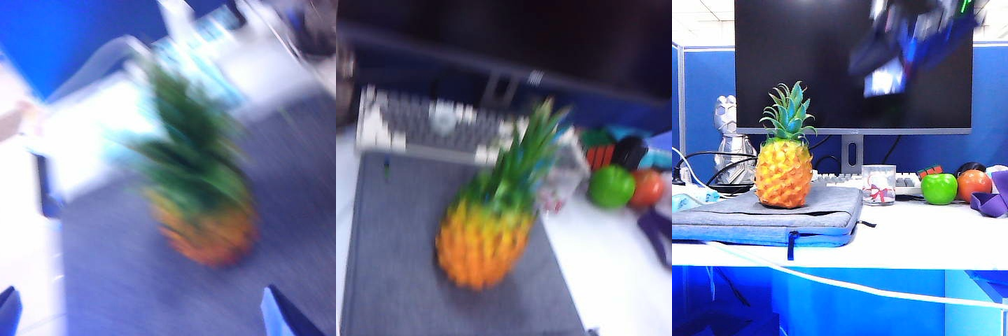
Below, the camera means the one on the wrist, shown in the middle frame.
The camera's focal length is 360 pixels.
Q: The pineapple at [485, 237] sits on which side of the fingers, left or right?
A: Right
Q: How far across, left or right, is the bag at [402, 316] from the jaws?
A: Left: 7.2 centimetres
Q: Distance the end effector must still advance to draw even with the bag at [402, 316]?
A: 19.4 centimetres
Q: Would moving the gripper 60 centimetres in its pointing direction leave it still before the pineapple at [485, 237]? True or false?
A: False
